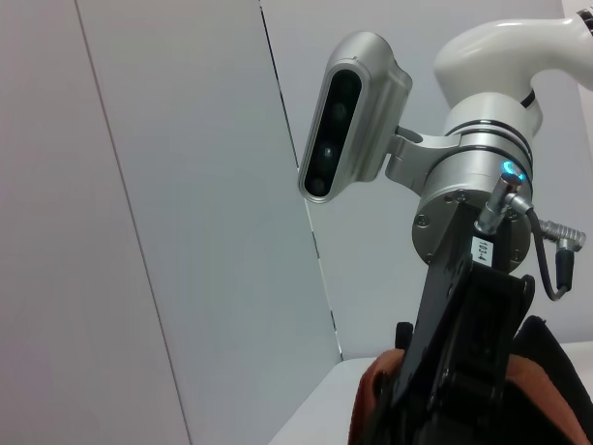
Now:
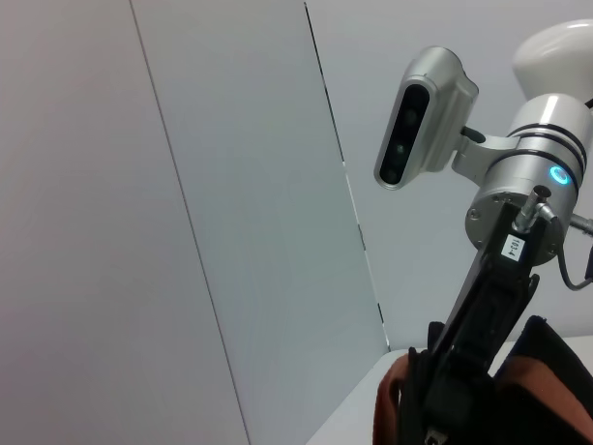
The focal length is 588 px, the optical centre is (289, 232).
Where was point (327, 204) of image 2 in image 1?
[280, 209]
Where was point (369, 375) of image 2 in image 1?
[321, 384]
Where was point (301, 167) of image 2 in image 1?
[254, 171]
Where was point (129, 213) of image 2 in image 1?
[66, 213]
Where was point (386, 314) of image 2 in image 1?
[339, 321]
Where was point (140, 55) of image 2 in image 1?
[83, 47]
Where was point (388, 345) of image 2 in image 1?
[340, 353]
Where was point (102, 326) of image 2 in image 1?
[33, 334]
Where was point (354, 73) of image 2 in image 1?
[309, 77]
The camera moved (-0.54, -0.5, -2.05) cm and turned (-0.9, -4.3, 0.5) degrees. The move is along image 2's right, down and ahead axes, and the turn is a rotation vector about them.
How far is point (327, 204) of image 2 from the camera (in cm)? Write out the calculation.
In image 1: (280, 209)
Lens distortion: small
Corrected for the turn = (280, 209) rotated by (0.9, 4.3, -0.5) degrees = (324, 200)
Shift in y = 200 − 204 = -4 px, too small to triangulate
Depth ≈ 88.3 cm
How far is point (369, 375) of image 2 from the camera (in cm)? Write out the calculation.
In image 1: (321, 384)
Lens distortion: small
Corrected for the turn = (321, 384) rotated by (0.9, 4.3, -0.5) degrees = (367, 375)
Shift in x = 367 − 369 = -2 px, too small to triangulate
Depth ≈ 90.8 cm
